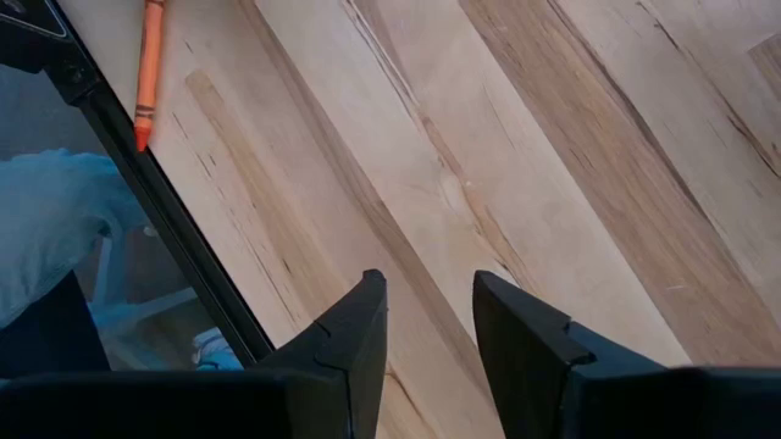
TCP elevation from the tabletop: 10.0 cm.
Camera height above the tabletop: 20.8 cm.
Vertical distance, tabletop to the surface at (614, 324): 0.0 cm.
